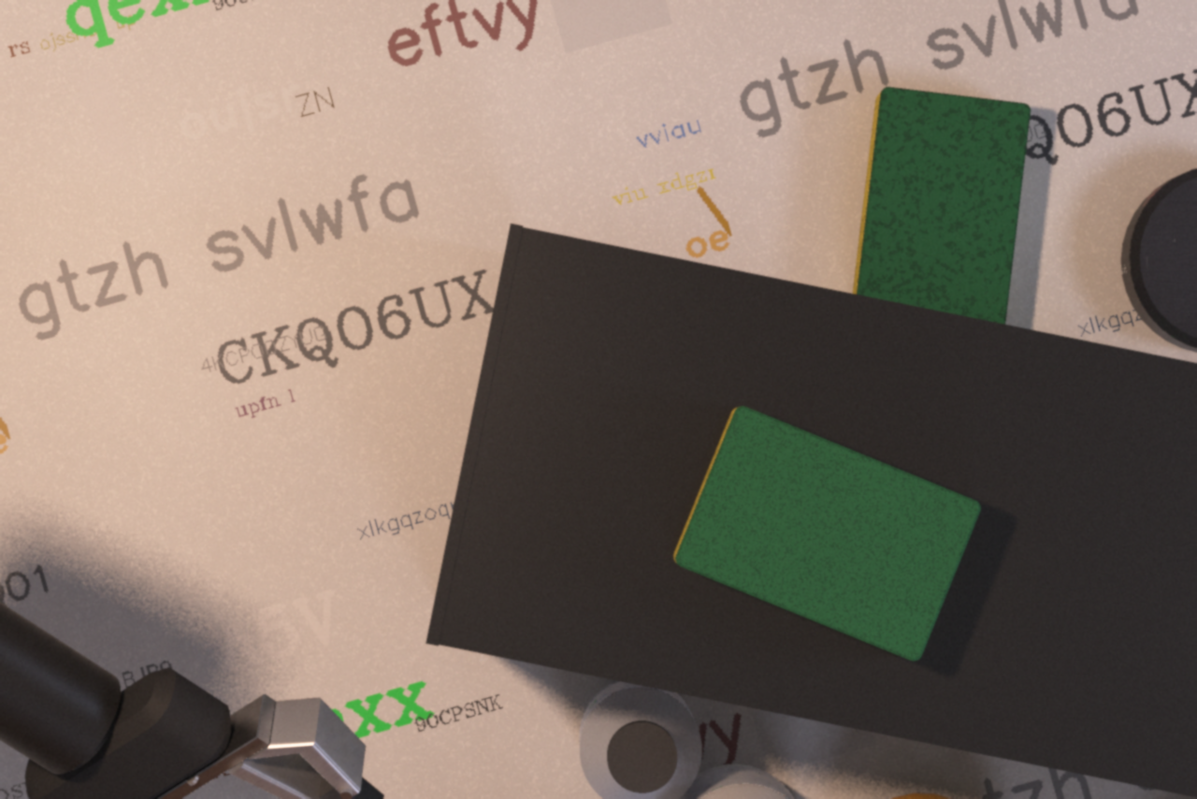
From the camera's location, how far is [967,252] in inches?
64.34

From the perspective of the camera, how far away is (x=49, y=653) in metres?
1.267

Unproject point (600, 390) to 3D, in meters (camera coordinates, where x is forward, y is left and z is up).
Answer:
(1.441, -0.001, 0.004)

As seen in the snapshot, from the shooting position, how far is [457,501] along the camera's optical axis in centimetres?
143.9

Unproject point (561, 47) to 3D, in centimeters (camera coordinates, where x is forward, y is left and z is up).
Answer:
(166.8, 1.7, 16.2)

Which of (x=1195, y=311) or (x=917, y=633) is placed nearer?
(x=917, y=633)

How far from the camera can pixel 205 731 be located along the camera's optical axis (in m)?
1.279

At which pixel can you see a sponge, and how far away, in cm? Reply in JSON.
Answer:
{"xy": [942, 201], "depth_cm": 163.5}

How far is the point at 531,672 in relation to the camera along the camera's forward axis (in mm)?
1664

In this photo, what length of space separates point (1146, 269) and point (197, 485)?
44.3cm

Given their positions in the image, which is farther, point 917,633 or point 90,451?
point 90,451

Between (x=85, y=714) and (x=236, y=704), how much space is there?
1.290 ft

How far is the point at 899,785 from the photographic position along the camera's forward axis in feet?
5.459

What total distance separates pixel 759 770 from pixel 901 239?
0.820ft

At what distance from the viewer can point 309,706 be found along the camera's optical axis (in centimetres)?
128.9

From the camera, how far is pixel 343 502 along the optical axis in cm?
166.5

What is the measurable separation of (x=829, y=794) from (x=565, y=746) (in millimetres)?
123

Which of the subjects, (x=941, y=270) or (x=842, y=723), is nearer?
(x=842, y=723)
